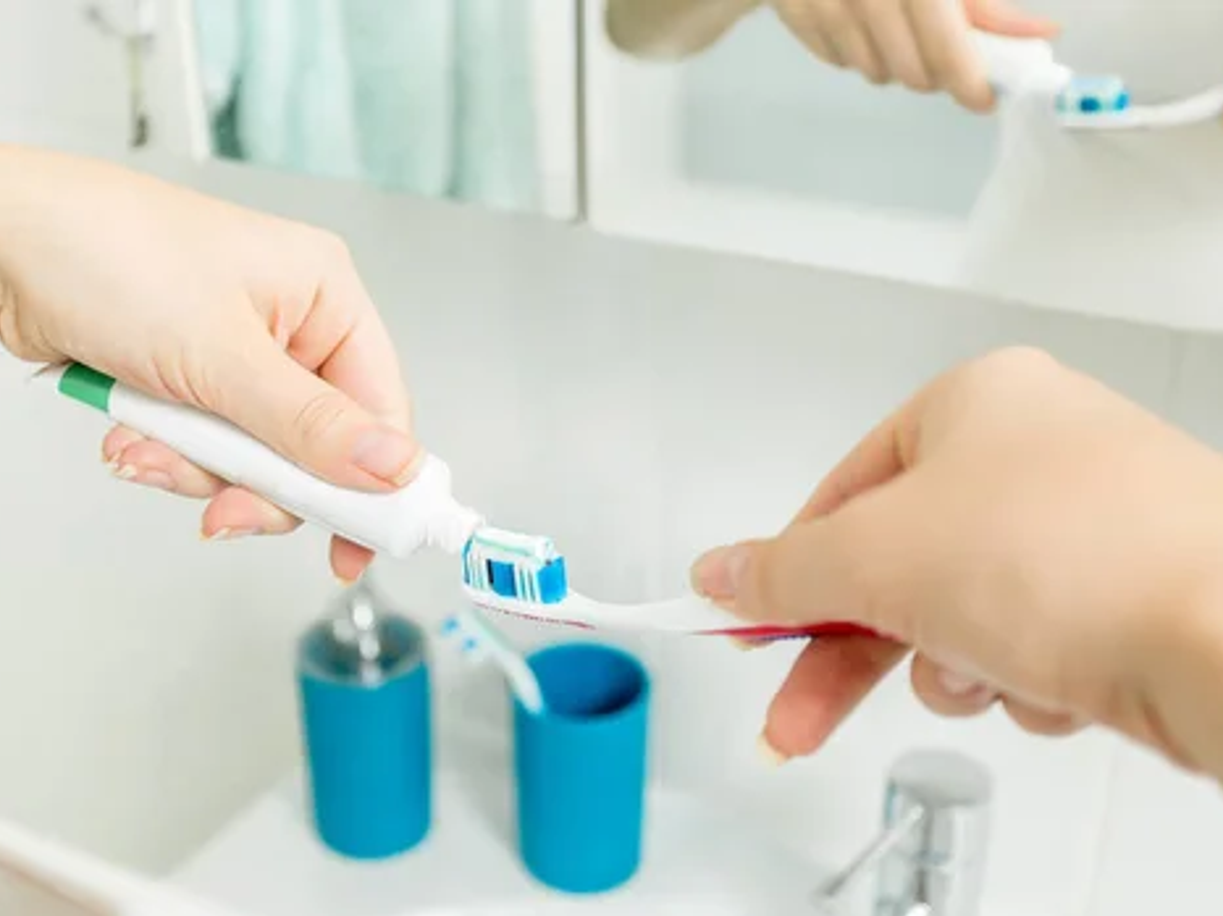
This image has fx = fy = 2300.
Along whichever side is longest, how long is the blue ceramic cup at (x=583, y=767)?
130 mm

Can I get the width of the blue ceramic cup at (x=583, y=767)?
68 mm

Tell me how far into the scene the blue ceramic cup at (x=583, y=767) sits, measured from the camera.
1183 mm

